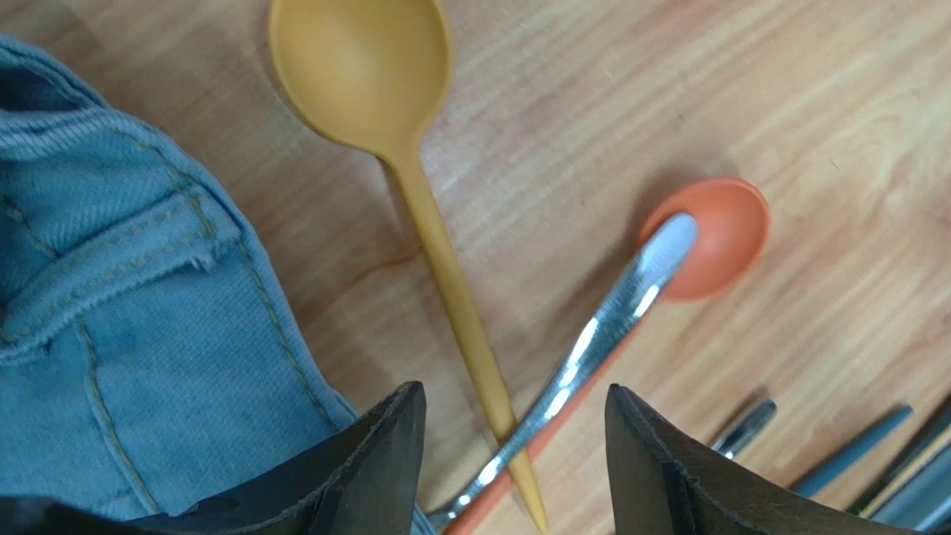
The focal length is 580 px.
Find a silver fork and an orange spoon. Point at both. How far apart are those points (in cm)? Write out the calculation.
Silver fork: at (596, 341), depth ≈ 18.4 cm
Orange spoon: at (723, 234), depth ≈ 18.0 cm
Gap in the image plane ≈ 5.1 cm
Depth gap = 18.4 − 18.0 = 0.4 cm
Total distance = √(gap in the image plane² + depth gap²) = √(5.1² + 0.4²) = 5.1 cm
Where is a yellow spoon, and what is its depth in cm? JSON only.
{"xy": [360, 60], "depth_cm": 13.3}
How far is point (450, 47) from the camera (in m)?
0.139
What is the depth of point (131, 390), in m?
0.111
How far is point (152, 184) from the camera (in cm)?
11.2
